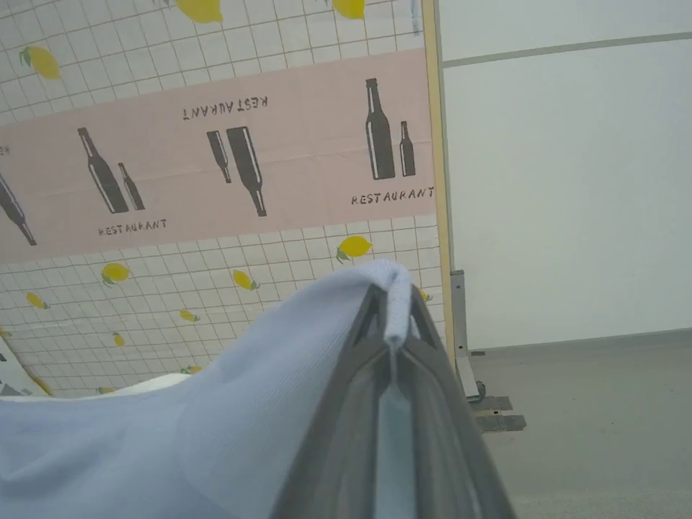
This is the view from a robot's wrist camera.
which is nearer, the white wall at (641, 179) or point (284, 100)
Point (284, 100), I think.
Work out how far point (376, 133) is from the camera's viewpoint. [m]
Looks like 0.628 m.
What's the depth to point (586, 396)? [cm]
Somewhere near 87.5 cm.
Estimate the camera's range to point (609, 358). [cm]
Around 94.8 cm.
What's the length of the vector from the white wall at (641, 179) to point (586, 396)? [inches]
I get 22.2 in.
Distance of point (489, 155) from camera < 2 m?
Yes
